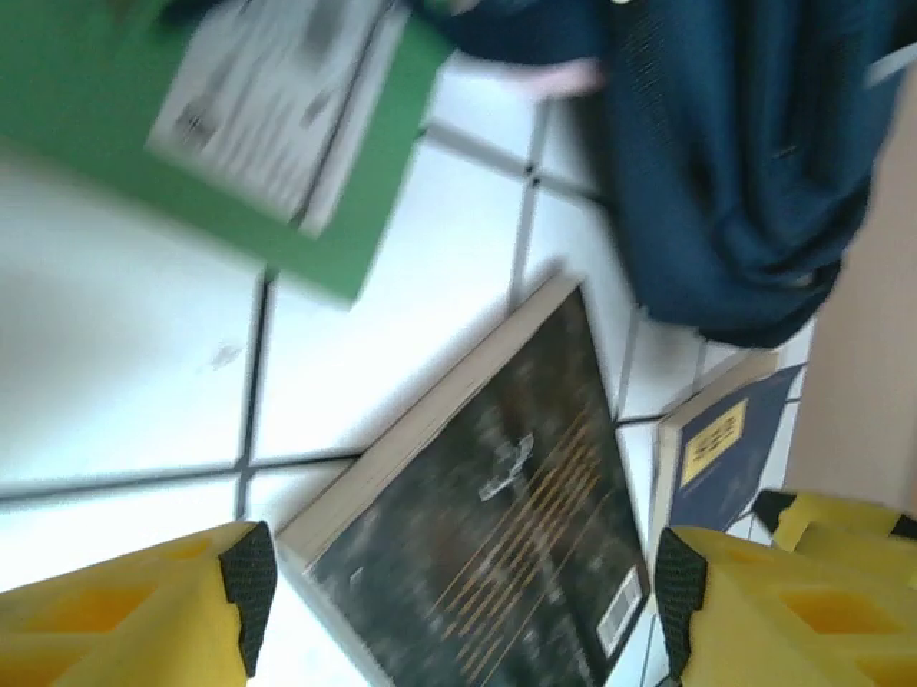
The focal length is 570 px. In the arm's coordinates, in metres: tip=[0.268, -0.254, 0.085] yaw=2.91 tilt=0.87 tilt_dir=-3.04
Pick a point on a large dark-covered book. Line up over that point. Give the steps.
Large dark-covered book: at (469, 557)
Spot straight below the gripper: (242, 440)
Gap right in the image ≈ 0.067 m
Gap up in the image ≈ -0.057 m
Image right, in the arm's axes = (cos(yaw), sin(yaw)) = (cos(2.91), sin(2.91)) = (-0.973, 0.230)
Image up, in the arm's axes = (-sin(yaw), cos(yaw)) = (-0.230, -0.973)
Move = gap right · image right + gap up · image up = 0.067 · (-0.973, 0.230) + (-0.057) · (-0.230, -0.973) = (-0.052, 0.071) m
New position = tip + move = (0.268, -0.254) + (-0.052, 0.071) = (0.216, -0.183) m
Distance to move = √((-0.052)² + 0.071²) = 0.088 m
Lined up to begin with (within 0.02 m)? 0.088 ≥ 0.02, so no
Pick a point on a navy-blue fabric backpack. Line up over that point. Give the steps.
Navy-blue fabric backpack: at (750, 108)
Spot straight below the gripper: (242, 440)
Gap right in the image ≈ 0.139 m
Gap up in the image ≈ 0.089 m
Image right, in the arm's axes = (cos(yaw), sin(yaw)) = (cos(2.91), sin(2.91)) = (-0.973, 0.230)
Image up, in the arm's axes = (-sin(yaw), cos(yaw)) = (-0.230, -0.973)
Move = gap right · image right + gap up · image up = 0.139 · (-0.973, 0.230) + 0.089 · (-0.230, -0.973) = (-0.156, -0.055) m
New position = tip + move = (0.268, -0.254) + (-0.156, -0.055) = (0.112, -0.309) m
Distance to move = √((-0.156)² + (-0.055)²) = 0.165 m
Lined up to begin with (within 0.02 m)? 0.165 ≥ 0.02, so no
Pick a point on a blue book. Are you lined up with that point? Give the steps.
Blue book: at (714, 440)
Spot straight below the gripper: (242, 440)
Gap right in the image ≈ 0.302 m
Gap up in the image ≈ -0.082 m
Image right, in the arm's axes = (cos(yaw), sin(yaw)) = (cos(2.91), sin(2.91)) = (-0.973, 0.230)
Image up, in the arm's axes = (-sin(yaw), cos(yaw)) = (-0.230, -0.973)
Move = gap right · image right + gap up · image up = 0.302 · (-0.973, 0.230) + (-0.082) · (-0.230, -0.973) = (-0.275, 0.149) m
New position = tip + move = (0.268, -0.254) + (-0.275, 0.149) = (-0.007, -0.105) m
Distance to move = √((-0.275)² + 0.149²) = 0.313 m
Lined up (within 0.02 m)? 0.313 ≥ 0.02, so no
